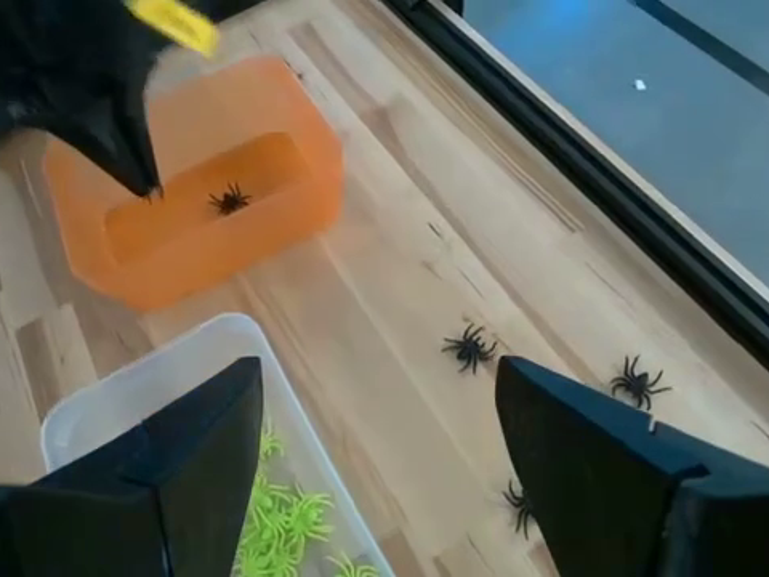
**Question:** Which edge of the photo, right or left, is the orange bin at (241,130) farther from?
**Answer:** right

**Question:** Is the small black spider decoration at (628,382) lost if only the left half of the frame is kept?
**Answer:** yes

